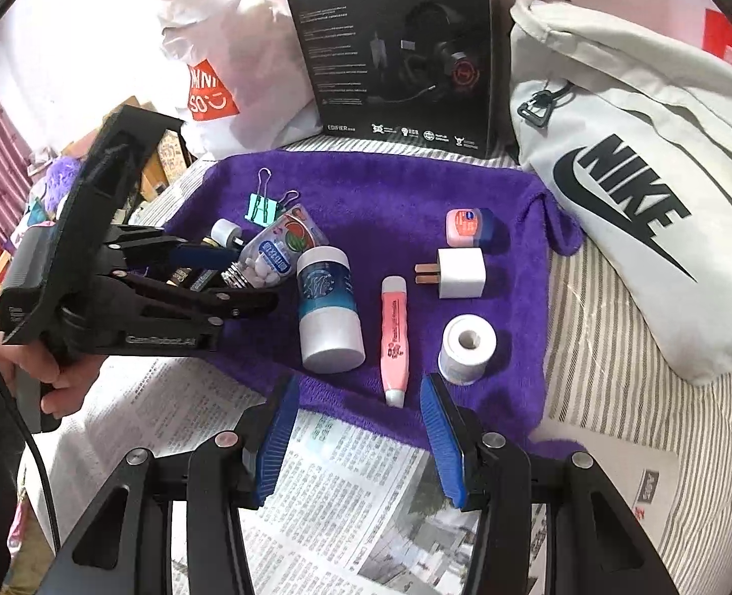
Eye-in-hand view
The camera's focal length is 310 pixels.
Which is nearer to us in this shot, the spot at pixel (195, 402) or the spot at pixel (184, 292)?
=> spot at pixel (184, 292)
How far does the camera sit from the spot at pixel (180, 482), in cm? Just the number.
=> 6.0
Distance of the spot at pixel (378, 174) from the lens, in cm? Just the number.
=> 26.2
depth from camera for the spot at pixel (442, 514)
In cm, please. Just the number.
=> 13.2
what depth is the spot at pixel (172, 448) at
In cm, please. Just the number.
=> 17.0
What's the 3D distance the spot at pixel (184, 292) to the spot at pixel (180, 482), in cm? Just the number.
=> 10.9
